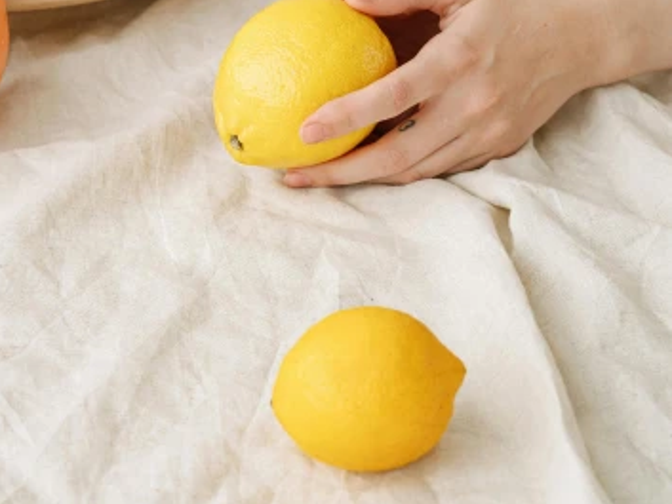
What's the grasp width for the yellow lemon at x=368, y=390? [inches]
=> I'd estimate 2.4 in.
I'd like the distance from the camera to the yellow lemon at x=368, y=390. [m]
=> 0.815 m or so.
